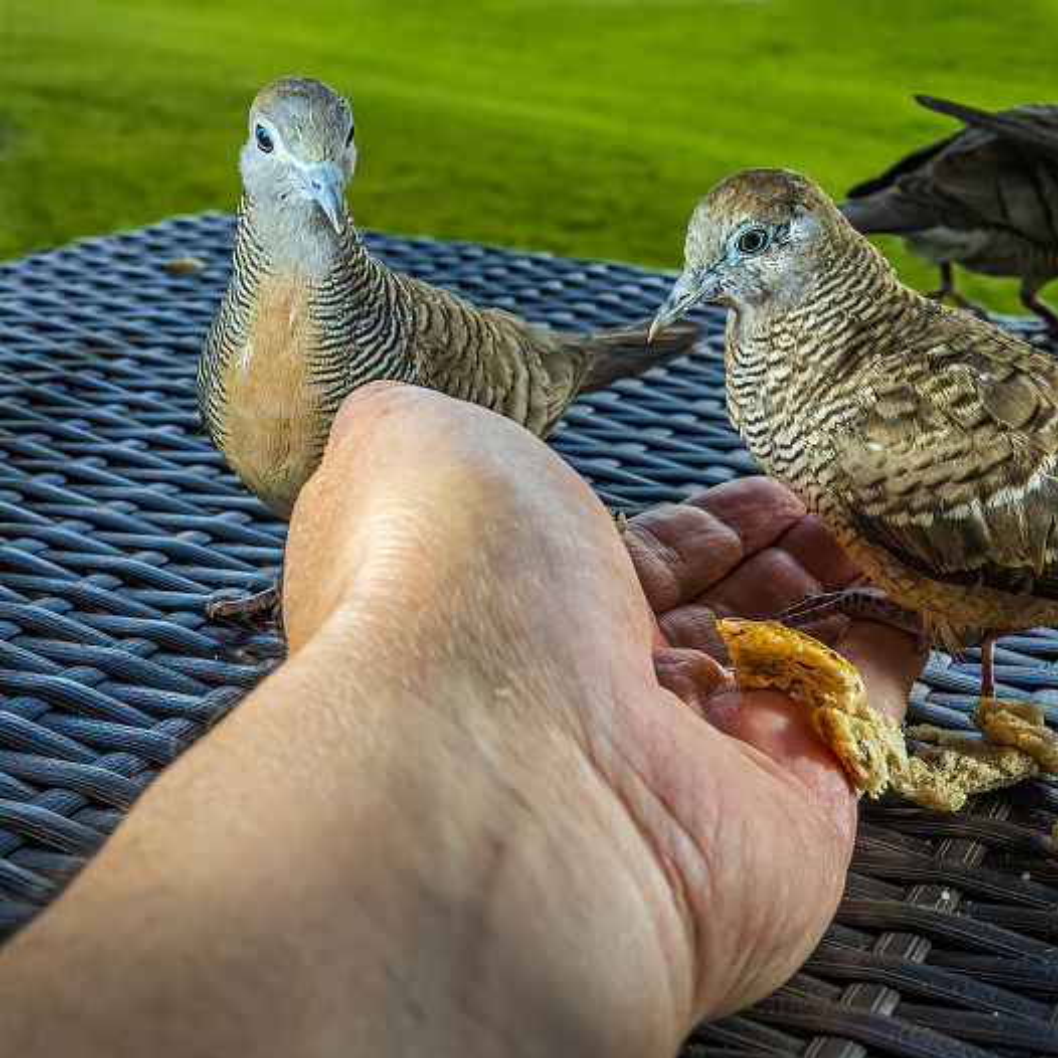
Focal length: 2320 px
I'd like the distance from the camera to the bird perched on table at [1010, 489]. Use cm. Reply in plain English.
The range from the camera to the bird perched on table at [1010, 489] is 45.2 cm.
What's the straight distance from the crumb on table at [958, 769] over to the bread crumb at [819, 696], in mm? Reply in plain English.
Measured in 3D, the distance from the crumb on table at [958, 769] to the bread crumb at [819, 696] is 45 mm.
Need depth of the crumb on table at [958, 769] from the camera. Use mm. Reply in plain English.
From the lens, the crumb on table at [958, 769] is about 444 mm away.
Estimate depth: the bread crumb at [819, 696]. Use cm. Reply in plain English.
Relative to the camera, the bread crumb at [819, 696] sits at a depth of 41.2 cm.
